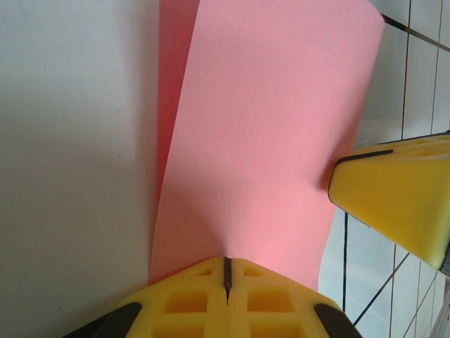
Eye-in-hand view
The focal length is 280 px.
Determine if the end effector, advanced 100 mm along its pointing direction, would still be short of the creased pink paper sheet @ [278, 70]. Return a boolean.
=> false
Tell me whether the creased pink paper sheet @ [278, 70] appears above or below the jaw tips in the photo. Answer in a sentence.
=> In the photo, the creased pink paper sheet @ [278, 70] is above the jaw tips.
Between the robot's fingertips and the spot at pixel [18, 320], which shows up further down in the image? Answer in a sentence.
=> In the image, the spot at pixel [18, 320] appears further down.
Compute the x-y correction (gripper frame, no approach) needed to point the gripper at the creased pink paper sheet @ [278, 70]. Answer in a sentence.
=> Lining the jaws up with the creased pink paper sheet @ [278, 70] requires a translation of 19 mm right and 59 mm up.
